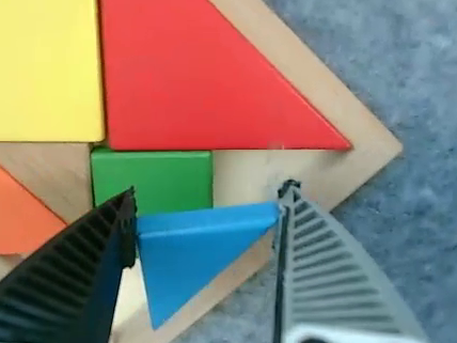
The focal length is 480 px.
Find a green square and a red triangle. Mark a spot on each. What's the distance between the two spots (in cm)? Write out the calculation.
Green square: pixel (151, 181), depth ≈ 14.2 cm
Red triangle: pixel (185, 58), depth ≈ 13.2 cm
Offset across the image ≈ 3.6 cm
Depth offset = 14.2 - 13.2 = 1.0 cm
Straight-line distance = √(offset across the image² + depth offset²) = √(3.6² + 1.0²) = 3.7 cm
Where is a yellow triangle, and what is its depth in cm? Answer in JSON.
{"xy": [19, 51], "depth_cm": 13.5}
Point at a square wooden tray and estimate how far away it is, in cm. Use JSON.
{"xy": [302, 74], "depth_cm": 13.1}
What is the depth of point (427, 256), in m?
0.15
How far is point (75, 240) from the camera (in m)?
0.11
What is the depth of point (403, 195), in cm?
14.9
